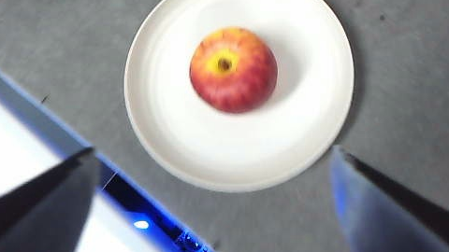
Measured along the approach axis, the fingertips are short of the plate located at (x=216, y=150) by 20 centimeters.
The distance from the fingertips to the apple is 19 centimeters.
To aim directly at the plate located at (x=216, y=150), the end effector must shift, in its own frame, down.
